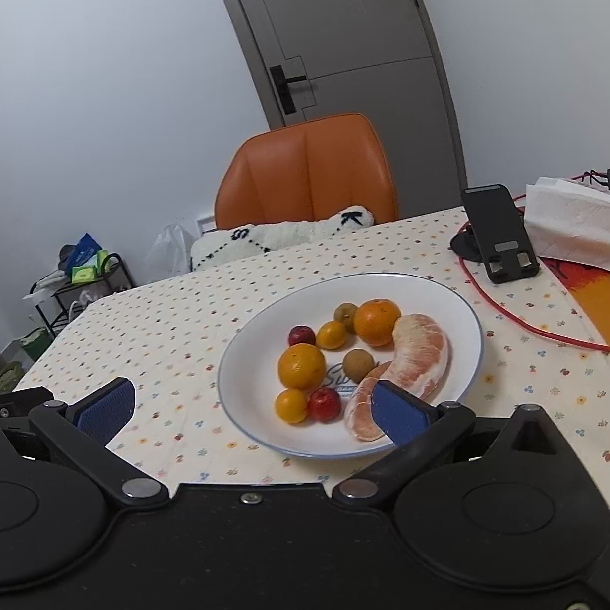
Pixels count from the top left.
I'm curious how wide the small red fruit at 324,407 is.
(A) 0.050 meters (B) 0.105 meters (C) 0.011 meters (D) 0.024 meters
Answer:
(D) 0.024 meters
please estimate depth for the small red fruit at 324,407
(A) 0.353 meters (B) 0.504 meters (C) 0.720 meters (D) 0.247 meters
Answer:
(D) 0.247 meters
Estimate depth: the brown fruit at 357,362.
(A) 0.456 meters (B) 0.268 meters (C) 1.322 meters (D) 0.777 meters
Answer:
(B) 0.268 meters
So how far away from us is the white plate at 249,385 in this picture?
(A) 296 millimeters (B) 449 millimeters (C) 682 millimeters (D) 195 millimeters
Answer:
(A) 296 millimeters
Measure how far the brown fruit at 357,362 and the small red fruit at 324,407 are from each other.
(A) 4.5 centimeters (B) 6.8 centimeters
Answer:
(A) 4.5 centimeters
